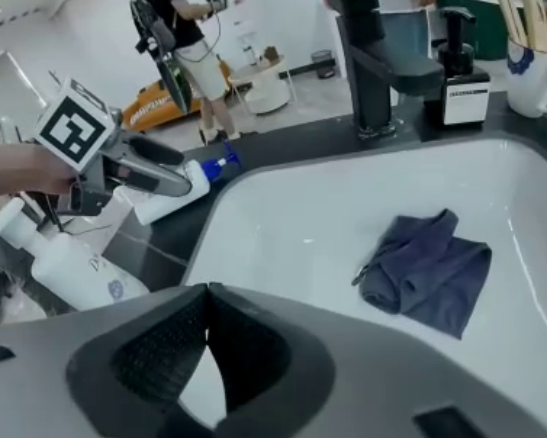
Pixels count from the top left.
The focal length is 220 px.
<question>Tell me: the surface at (274, 26) or the bottle @ (195, 183), which is nearer the camera?</question>
<answer>bottle @ (195, 183)</answer>
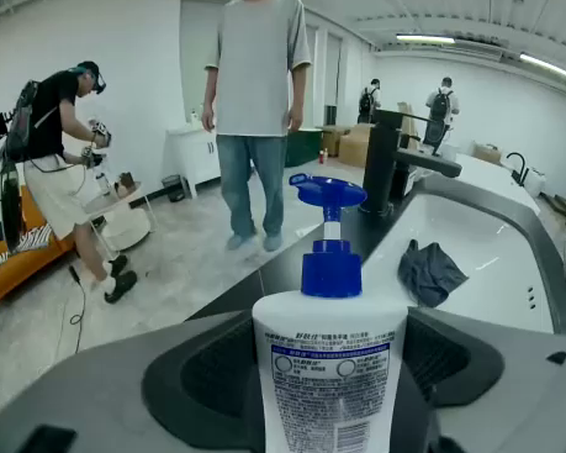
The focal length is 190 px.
<question>Tell me: the surface at (292, 235) or the person @ (255, 64), which is nearer the camera?</question>
<answer>person @ (255, 64)</answer>
